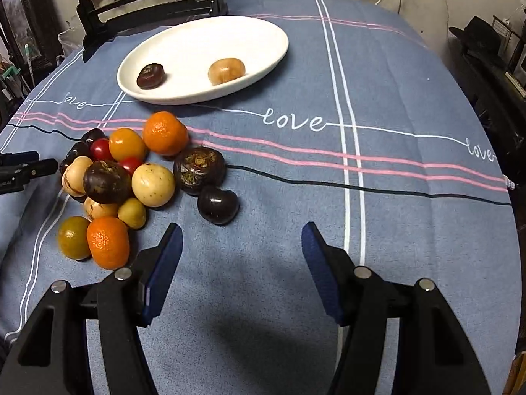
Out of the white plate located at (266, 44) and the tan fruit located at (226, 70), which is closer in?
Should be the tan fruit.
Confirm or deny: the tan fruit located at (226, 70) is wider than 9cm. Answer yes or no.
No.
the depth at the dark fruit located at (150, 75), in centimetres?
Looks like 28.5cm.
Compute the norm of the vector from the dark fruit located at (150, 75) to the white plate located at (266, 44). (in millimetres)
roughly 174mm
